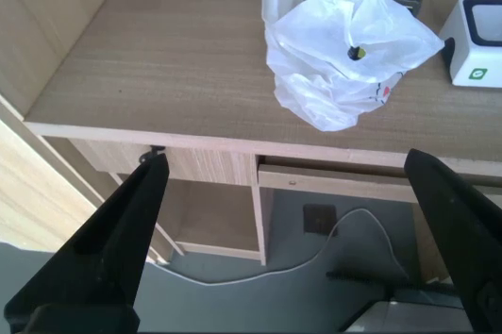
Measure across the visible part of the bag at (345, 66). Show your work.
Real size ≈ 16.6 cm
Opposite edges: (269, 66), (417, 66)
Size in pixels = 417 - 269 = 148 px
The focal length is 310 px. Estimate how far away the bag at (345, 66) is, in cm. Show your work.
Distance = focal length · real size / size in pixels = 310 · 16.6 / 148 = 34.8 cm
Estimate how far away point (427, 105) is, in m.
0.400
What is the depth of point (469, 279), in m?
0.089
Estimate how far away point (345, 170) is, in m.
0.453
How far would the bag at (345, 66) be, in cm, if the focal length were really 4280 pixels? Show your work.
Distance = focal length · real size / size in pixels = 4280 · 16.6 / 148 = 480.1 cm
